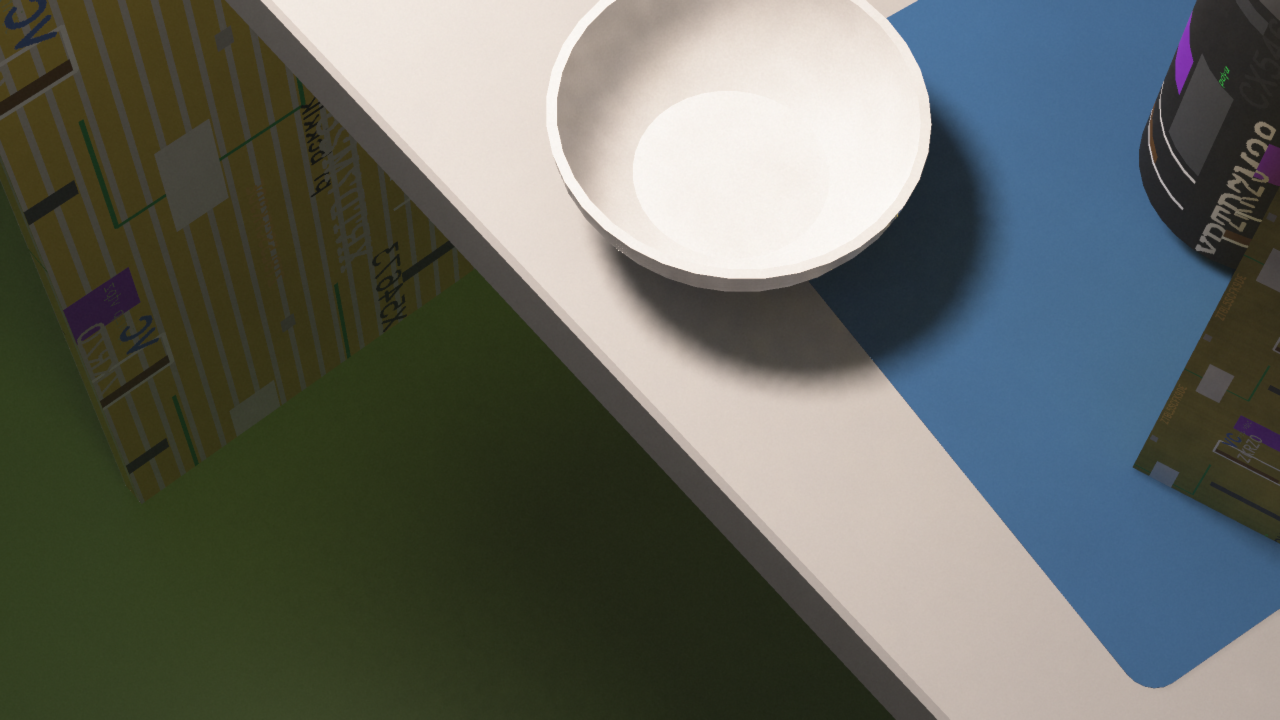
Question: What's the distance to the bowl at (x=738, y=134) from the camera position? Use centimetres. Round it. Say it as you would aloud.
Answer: Sixty-eight centimetres

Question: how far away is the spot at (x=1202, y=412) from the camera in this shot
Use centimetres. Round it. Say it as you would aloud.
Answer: Sixty centimetres

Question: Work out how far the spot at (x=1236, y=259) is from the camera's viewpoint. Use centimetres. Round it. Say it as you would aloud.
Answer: Sixty-six centimetres

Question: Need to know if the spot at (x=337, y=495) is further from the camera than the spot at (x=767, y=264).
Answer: Yes

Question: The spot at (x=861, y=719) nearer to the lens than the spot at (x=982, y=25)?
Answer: No

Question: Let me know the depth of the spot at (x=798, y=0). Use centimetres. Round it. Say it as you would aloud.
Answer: Sixty-eight centimetres

